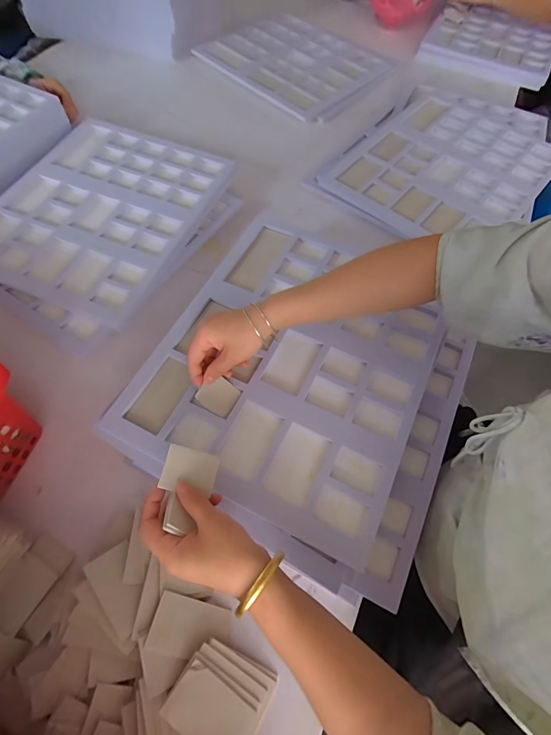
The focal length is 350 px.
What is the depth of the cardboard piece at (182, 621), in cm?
39.2
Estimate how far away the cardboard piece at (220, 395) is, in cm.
45.0
